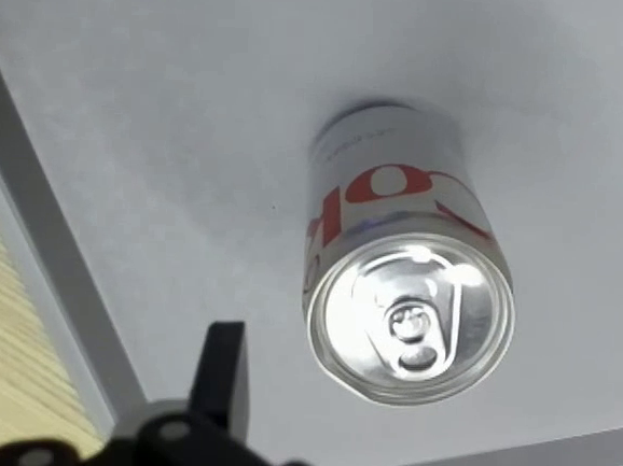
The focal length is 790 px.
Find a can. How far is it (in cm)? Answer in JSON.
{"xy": [406, 272], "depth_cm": 19.8}
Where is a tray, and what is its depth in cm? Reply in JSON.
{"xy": [148, 25], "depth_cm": 27.1}
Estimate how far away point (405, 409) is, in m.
0.35
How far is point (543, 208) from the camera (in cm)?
30.3
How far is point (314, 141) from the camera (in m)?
0.29
